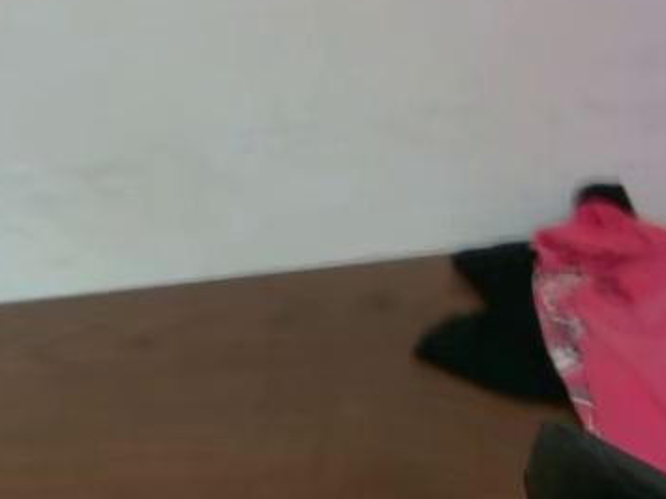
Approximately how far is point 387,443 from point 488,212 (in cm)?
30.2

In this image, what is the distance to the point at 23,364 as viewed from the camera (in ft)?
1.735

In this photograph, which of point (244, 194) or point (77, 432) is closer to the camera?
point (77, 432)

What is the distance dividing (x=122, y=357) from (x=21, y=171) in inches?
8.66

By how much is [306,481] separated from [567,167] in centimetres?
40.8

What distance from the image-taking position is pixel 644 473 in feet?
0.269

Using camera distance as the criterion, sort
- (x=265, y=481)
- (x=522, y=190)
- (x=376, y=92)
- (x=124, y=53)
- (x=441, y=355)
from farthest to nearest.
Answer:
(x=522, y=190)
(x=376, y=92)
(x=124, y=53)
(x=441, y=355)
(x=265, y=481)

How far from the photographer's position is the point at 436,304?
1.908 feet

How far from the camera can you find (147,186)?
595 mm

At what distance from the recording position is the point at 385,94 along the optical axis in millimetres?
582

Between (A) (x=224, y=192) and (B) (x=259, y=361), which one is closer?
(B) (x=259, y=361)

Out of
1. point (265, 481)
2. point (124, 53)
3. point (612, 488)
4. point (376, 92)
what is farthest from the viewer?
point (376, 92)

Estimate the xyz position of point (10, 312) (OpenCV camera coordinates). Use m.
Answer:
(-0.350, 0.069, 0.614)

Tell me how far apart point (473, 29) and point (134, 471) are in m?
0.464

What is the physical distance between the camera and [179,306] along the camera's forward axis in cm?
60.5

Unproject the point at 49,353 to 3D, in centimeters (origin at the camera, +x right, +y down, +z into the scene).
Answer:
(-26.8, 10.0, 54.2)

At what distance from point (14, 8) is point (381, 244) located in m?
0.423

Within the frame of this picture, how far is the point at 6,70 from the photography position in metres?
0.527

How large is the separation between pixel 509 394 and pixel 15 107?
498 millimetres

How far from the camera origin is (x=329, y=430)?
1.453ft

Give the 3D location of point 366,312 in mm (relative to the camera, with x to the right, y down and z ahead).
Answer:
(29, 58, 575)

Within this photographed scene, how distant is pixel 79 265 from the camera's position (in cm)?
62.7

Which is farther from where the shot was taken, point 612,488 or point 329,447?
point 329,447
